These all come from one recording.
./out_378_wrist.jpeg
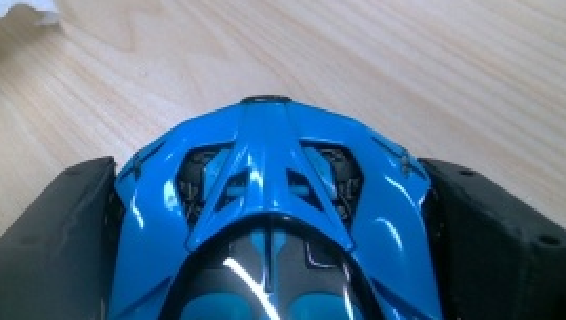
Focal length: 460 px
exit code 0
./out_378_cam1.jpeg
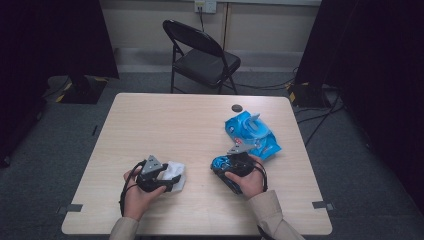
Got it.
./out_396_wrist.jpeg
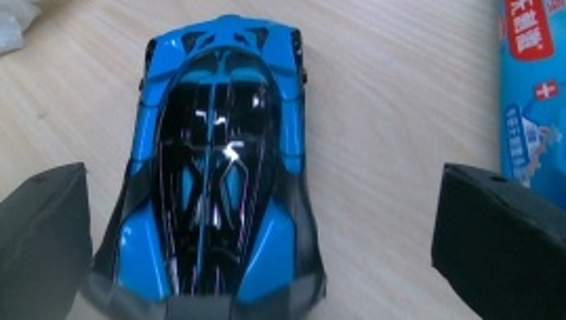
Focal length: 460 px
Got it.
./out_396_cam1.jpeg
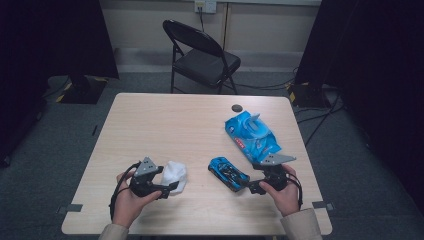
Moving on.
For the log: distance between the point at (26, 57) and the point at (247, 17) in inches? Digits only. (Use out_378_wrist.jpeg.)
3.5
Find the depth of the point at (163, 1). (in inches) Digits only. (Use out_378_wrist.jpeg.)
7.3
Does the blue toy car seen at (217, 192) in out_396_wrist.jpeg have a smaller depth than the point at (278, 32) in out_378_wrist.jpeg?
yes
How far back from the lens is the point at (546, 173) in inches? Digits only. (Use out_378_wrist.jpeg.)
5.6
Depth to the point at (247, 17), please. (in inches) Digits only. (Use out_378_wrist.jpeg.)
7.1
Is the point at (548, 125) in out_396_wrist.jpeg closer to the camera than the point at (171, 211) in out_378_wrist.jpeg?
no
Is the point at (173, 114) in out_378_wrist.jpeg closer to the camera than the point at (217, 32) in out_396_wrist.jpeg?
yes
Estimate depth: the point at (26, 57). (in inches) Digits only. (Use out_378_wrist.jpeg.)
6.6
